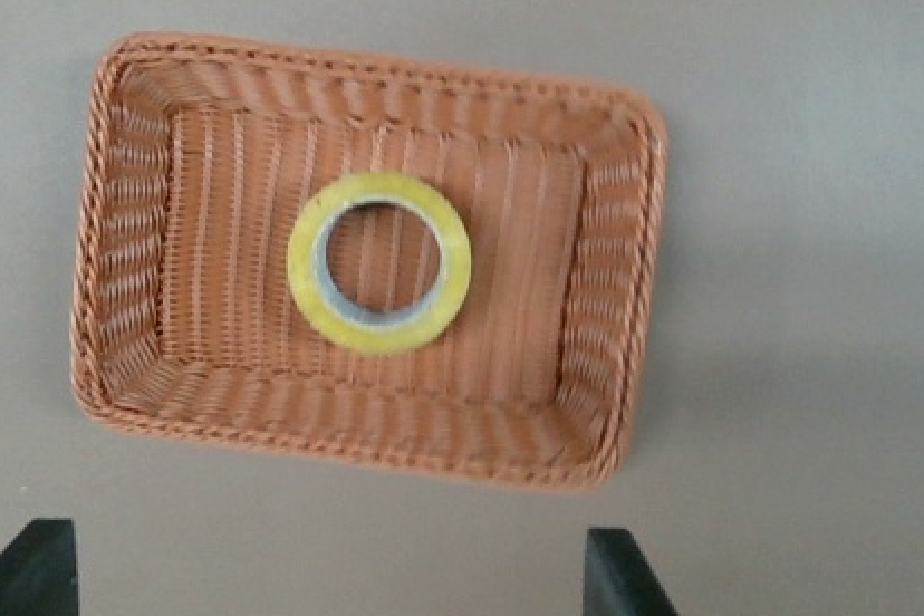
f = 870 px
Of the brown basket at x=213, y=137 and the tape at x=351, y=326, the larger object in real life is the brown basket.
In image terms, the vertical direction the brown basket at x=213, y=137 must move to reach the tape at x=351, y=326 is down.
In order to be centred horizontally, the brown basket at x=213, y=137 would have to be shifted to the right.
